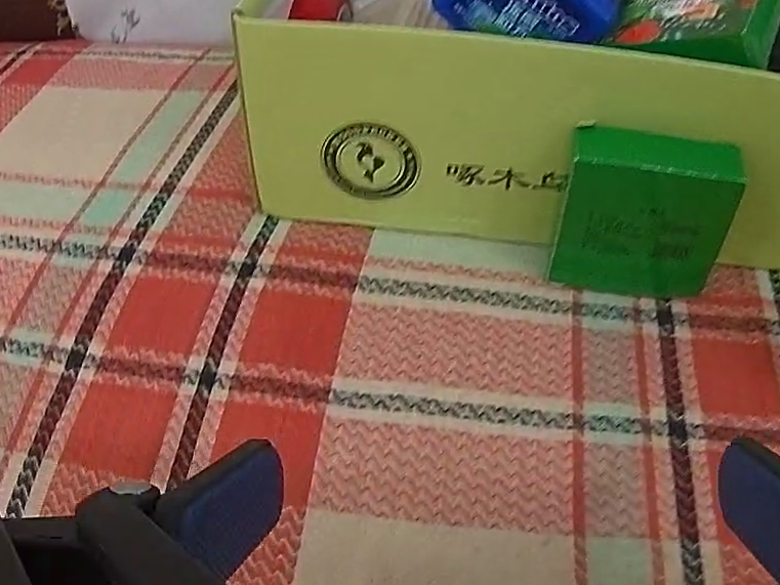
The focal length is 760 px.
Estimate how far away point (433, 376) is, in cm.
24.9
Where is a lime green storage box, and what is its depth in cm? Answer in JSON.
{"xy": [369, 125], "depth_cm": 26.0}
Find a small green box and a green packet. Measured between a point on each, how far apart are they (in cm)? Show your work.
Small green box: at (649, 209), depth ≈ 25.5 cm
Green packet: at (716, 5), depth ≈ 25.3 cm
Offset in the image plane ≈ 7.8 cm
Depth offset = 25.5 - 25.3 = 0.2 cm
Distance = √(offset in the image plane² + depth offset²) = √(7.8² + 0.2²) = 7.8 cm
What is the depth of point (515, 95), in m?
0.249
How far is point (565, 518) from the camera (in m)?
0.216
